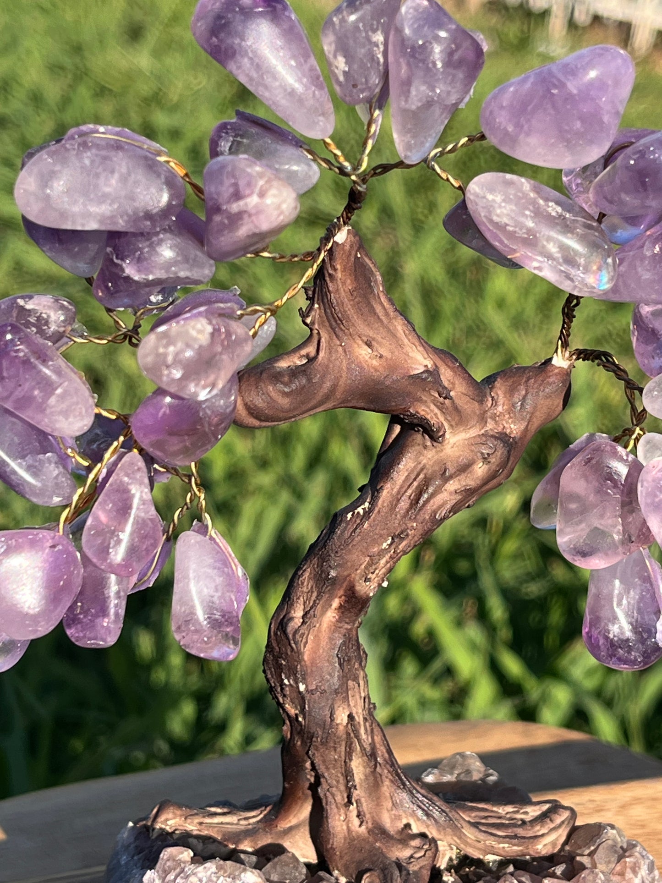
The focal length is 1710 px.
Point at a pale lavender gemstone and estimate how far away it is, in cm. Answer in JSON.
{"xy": [99, 186], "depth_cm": 24.4}
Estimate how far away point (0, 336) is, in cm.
25.5
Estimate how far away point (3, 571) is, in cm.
25.9
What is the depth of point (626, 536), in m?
0.276
